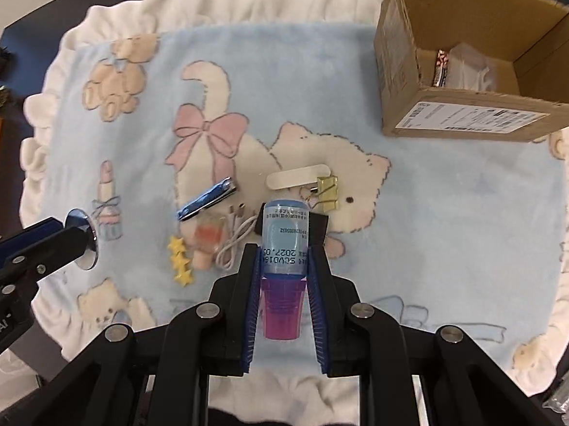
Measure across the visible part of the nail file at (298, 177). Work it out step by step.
True span ≈ 6.6 cm
Edges: (266, 184), (330, 172)
Span in the image = √((330 − 266)² + (184 − 172)²) = 65 px
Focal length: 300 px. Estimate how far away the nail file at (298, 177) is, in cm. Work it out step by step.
Depth = focal length × true span ÷ span in the image = 300 × 6.6 ÷ 65 = 30.5 cm
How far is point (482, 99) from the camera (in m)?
0.162
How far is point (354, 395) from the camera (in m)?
0.259
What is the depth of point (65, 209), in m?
0.339
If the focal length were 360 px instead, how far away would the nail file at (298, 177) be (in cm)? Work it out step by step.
Depth = focal length × true span ÷ span in the image = 360 × 6.6 ÷ 65 = 36.6 cm
